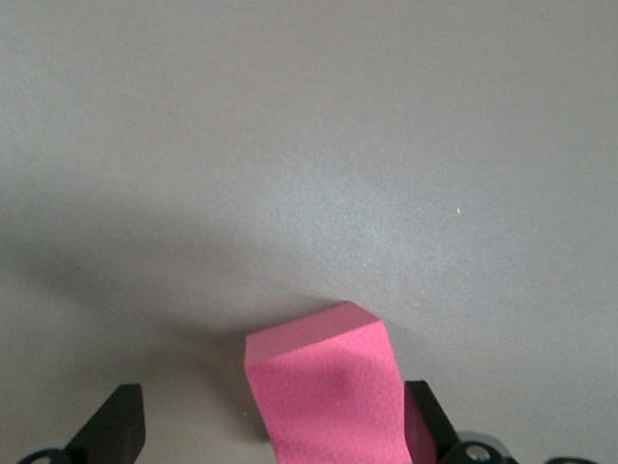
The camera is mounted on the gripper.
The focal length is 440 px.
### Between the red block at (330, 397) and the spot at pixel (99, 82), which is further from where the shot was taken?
the spot at pixel (99, 82)

